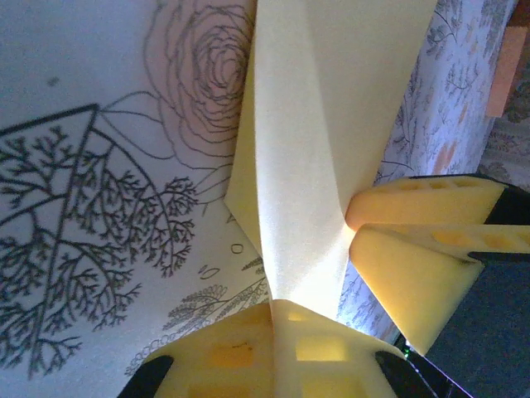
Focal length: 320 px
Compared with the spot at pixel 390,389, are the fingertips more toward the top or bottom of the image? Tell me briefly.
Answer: The fingertips are nearer the top of the image than the spot at pixel 390,389.
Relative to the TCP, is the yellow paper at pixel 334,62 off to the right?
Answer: Yes
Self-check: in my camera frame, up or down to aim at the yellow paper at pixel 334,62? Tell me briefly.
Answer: Up, in the image.
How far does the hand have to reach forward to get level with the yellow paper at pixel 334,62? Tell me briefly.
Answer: Around 0.035 m to go.
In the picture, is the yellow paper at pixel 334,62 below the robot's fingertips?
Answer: No.
